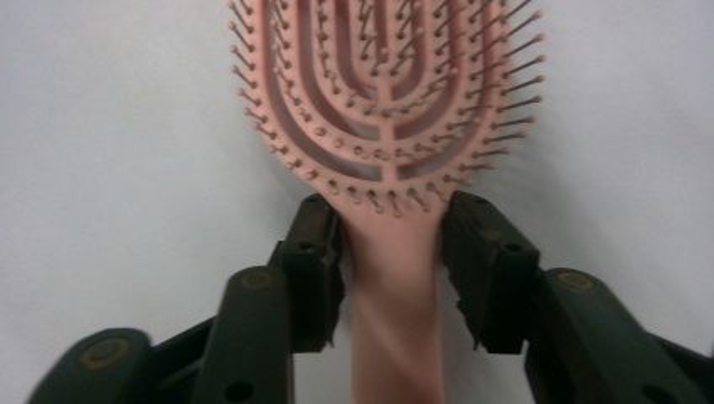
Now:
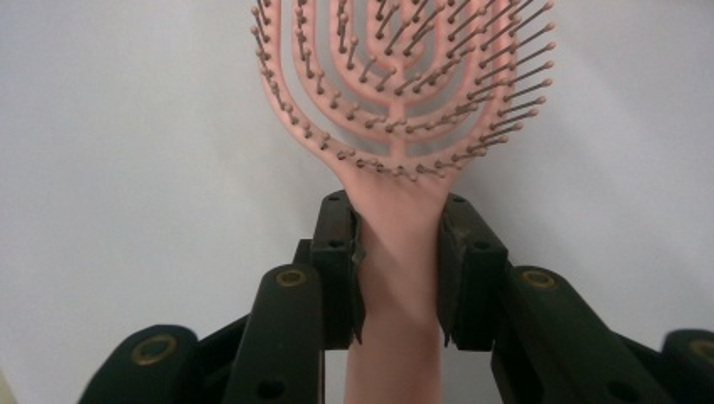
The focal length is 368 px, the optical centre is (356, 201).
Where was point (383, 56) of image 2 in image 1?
moved
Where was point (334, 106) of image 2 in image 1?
moved
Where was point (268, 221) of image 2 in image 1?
[183, 67]
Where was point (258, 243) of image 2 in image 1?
[173, 100]
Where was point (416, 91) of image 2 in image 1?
moved
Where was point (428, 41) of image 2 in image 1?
moved
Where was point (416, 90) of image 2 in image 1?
moved
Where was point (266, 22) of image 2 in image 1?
moved
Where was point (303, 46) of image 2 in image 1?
moved
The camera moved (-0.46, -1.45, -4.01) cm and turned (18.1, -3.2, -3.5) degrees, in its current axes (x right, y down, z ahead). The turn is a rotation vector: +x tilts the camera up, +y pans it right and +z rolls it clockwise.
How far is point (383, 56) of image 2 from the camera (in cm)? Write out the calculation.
Same point in image 1: it moved, so can't triangulate
Depth ≈ 7.9 cm
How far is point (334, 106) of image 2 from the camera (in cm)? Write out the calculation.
Same point in image 1: it moved, so can't triangulate
Depth ≈ 8.1 cm
